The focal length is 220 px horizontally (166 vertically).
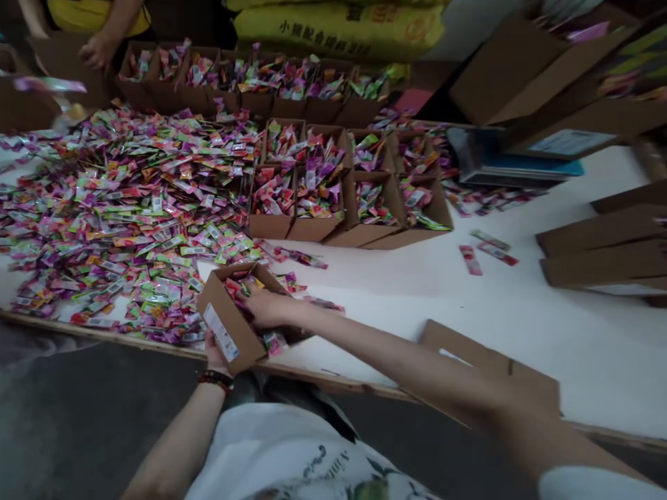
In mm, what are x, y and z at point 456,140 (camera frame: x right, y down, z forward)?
(383, -506, 1015)

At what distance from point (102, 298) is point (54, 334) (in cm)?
32.0

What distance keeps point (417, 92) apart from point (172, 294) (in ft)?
5.460

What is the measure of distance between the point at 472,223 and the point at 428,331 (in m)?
0.491

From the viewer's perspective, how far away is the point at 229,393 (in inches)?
14.21

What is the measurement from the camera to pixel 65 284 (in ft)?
1.140

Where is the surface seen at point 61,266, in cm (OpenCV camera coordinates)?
(-72.2, 6.3, 35.9)

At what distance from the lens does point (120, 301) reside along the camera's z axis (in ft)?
1.387

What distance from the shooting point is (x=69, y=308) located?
0.354m

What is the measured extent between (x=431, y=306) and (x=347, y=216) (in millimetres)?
437

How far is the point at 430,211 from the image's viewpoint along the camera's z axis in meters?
0.706

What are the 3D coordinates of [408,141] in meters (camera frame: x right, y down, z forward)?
(0.187, -0.402, 0.758)

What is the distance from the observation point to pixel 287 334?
32.5 centimetres

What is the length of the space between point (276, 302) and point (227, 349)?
191mm

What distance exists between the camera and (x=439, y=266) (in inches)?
33.79

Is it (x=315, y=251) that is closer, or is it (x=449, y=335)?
(x=315, y=251)

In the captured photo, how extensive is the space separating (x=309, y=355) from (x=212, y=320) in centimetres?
32.9

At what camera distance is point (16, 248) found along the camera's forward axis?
1.038 ft

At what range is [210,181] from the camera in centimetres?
57.3
